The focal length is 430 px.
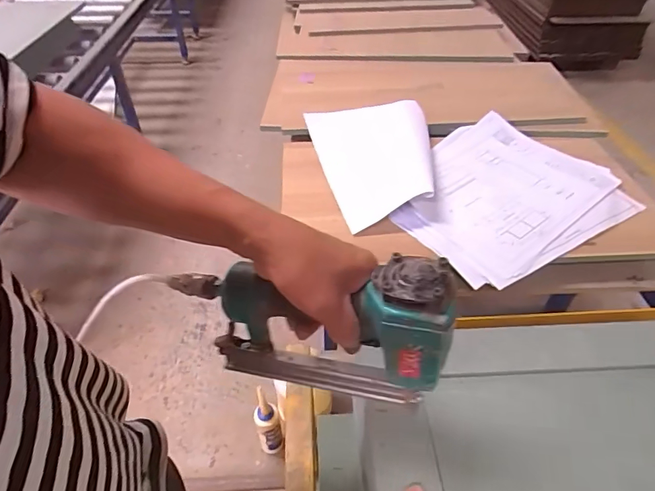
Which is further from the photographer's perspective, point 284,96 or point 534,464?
point 284,96

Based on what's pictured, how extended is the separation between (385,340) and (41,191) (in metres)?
0.275

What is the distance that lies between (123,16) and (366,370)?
228.6 centimetres

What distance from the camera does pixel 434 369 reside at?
341 millimetres

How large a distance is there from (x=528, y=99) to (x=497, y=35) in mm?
587

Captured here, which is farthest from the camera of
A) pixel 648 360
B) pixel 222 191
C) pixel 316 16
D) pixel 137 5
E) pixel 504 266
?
pixel 137 5

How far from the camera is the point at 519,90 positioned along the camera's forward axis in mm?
1212

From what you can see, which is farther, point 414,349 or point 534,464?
point 534,464

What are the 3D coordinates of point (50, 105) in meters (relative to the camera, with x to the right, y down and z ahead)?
(-0.183, -0.092, 0.288)

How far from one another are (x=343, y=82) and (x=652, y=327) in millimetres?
974

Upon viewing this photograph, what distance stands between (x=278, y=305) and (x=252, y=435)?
3.206ft

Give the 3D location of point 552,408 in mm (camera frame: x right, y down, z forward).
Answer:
(248, 180, 480)

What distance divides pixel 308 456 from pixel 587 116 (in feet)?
3.430

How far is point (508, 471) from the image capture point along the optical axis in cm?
43.4

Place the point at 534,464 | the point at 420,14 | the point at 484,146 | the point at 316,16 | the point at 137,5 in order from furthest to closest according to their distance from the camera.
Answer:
the point at 137,5 > the point at 316,16 > the point at 420,14 > the point at 484,146 > the point at 534,464

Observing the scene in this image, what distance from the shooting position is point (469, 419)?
0.467 metres

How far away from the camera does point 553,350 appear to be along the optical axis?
52.2 cm

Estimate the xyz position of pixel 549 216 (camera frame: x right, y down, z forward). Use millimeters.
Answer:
(429, -55, 839)

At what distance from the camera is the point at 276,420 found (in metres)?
1.077

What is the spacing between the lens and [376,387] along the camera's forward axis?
40.7cm

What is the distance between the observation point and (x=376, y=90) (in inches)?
48.08

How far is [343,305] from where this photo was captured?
334mm

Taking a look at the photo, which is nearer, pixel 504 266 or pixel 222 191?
pixel 222 191
